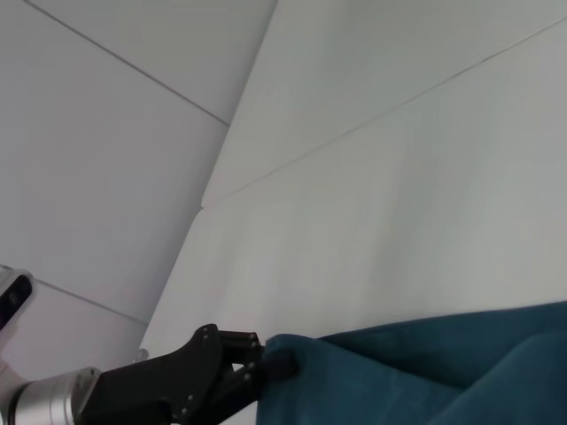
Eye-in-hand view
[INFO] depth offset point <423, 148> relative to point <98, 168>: -0.444 metres
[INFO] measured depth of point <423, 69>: 0.500 metres
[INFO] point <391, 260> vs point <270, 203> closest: Point <391, 260>
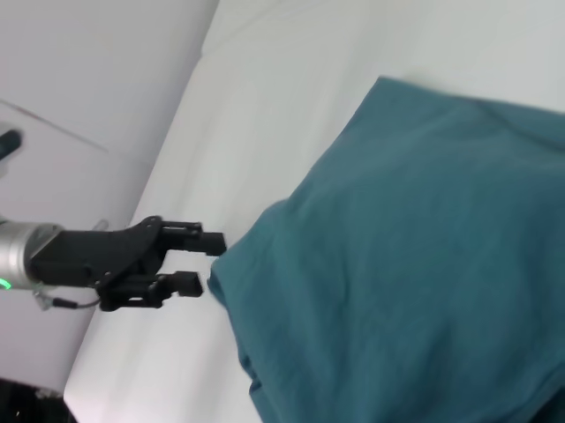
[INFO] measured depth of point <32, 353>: 0.853 metres
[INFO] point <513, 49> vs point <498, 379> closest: Point <498, 379>
